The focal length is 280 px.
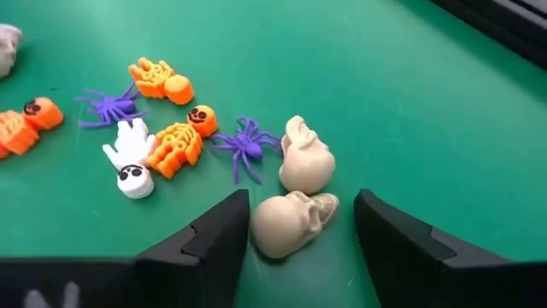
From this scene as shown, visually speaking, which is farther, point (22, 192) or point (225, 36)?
point (225, 36)

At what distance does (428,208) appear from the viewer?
110 mm

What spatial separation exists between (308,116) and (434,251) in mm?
82

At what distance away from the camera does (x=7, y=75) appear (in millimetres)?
143

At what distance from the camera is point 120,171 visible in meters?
0.104

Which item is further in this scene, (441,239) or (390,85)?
(390,85)

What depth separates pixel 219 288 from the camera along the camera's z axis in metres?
0.074

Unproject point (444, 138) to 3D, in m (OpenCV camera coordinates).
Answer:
(0.078, -0.008, 0.126)

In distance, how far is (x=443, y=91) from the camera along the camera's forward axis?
0.140 m

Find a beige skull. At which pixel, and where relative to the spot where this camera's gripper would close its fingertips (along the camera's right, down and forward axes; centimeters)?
(290,220), offset (-0.6, 0.3, -1.9)

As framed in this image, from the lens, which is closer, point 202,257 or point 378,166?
point 202,257

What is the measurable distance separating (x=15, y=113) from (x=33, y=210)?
0.147 ft

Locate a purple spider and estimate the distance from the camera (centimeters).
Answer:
(247, 146), 11.7 centimeters

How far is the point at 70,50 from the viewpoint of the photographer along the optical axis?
6.05 inches

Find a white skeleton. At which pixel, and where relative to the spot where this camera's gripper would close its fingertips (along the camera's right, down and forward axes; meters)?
(132, 160), offset (-0.068, -0.016, 0.001)

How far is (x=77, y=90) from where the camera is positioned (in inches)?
5.45

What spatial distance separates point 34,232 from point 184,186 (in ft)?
0.187

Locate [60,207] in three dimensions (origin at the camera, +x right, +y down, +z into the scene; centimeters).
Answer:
(-8.5, 2.1, 10.8)

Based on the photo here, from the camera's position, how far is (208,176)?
0.115 m

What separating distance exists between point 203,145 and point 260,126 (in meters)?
0.027
